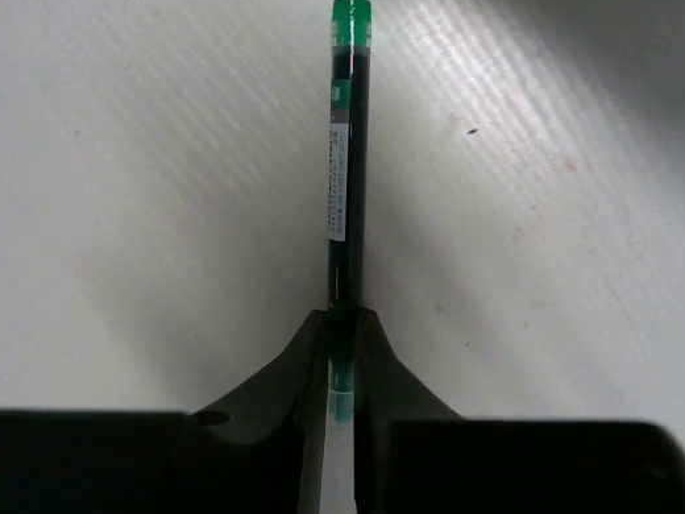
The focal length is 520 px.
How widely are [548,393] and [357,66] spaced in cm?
10.6

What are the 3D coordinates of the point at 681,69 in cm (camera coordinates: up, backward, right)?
(4.7, -12.3, 8.4)

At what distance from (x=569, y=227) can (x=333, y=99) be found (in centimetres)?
7.1

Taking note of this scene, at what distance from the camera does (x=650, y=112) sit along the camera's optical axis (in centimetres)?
12.6

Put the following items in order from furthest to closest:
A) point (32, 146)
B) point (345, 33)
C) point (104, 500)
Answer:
point (32, 146)
point (345, 33)
point (104, 500)

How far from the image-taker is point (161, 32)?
0.13 meters

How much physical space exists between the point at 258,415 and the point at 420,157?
84 mm

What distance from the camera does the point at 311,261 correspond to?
5.69 inches

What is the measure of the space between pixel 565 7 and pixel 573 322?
8.2 centimetres

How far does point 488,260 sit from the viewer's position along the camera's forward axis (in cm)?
14.0

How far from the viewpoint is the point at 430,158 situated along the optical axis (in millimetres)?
134

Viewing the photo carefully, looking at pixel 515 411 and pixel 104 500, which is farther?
pixel 515 411

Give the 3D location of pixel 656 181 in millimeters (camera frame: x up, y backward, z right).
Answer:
(20, -131, 82)

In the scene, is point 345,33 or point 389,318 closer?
point 345,33

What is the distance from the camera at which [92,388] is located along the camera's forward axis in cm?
16.2

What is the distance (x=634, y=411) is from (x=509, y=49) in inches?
4.34

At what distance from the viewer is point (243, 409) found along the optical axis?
7.8cm

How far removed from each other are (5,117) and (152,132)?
1.57 inches

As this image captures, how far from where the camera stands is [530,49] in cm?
12.5

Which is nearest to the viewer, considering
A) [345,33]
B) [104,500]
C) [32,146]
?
[104,500]

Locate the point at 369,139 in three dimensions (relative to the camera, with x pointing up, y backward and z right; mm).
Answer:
(31, -134, 7)

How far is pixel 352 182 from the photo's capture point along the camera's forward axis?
0.431 feet

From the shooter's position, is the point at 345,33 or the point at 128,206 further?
the point at 128,206
